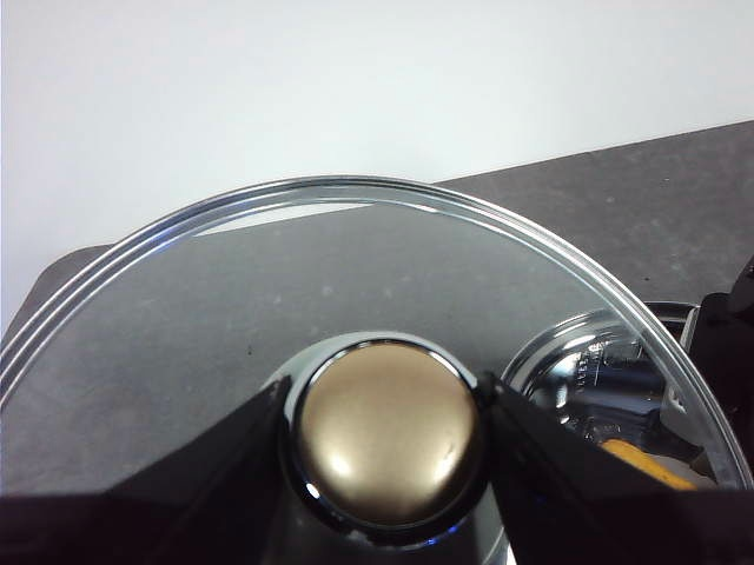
* **the round lid knob width, estimated:** 37 mm
